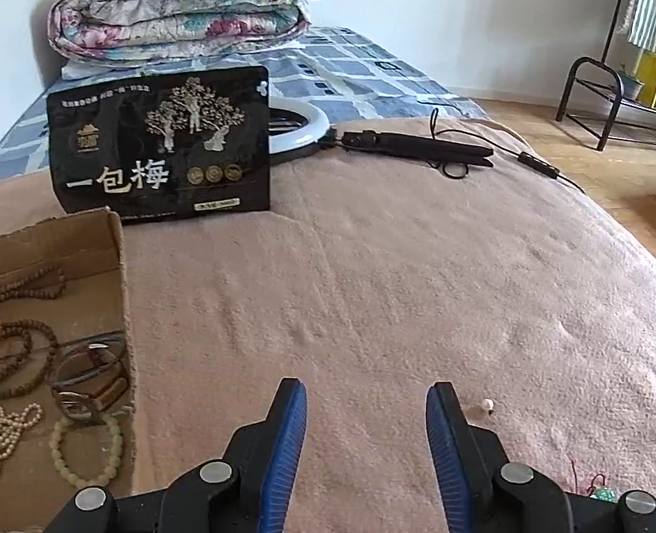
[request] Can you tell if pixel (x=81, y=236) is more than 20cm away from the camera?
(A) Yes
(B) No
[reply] (A)
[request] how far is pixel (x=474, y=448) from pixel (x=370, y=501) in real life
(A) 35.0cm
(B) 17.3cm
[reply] (B)
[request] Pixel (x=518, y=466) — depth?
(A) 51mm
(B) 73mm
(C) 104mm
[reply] (B)
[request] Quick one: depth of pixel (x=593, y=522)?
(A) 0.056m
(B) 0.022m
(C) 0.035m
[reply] (A)
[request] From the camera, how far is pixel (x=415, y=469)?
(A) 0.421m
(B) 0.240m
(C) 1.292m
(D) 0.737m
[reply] (B)
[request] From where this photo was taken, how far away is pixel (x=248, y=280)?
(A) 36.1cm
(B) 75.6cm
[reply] (A)
